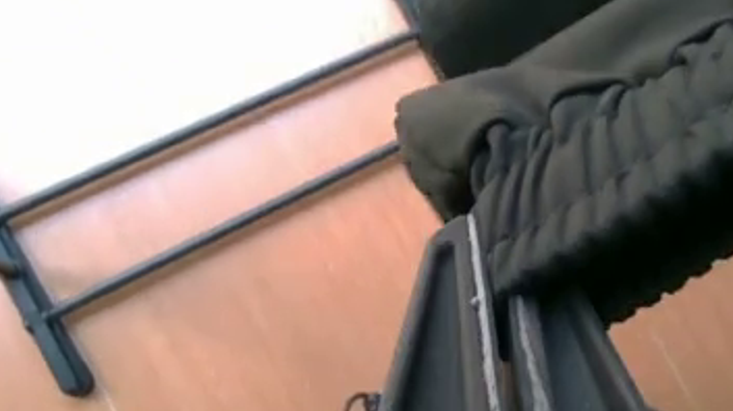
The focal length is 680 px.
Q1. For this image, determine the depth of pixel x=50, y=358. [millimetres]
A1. 1024 mm from the camera.

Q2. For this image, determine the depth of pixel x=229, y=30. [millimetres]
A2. 1192 mm from the camera.

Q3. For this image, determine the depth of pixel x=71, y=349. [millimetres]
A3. 1037 mm from the camera.

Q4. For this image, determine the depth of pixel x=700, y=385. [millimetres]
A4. 1116 mm from the camera.

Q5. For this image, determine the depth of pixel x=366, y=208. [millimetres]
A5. 1143 mm from the camera.

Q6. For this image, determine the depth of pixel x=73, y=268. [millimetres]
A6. 1072 mm from the camera.

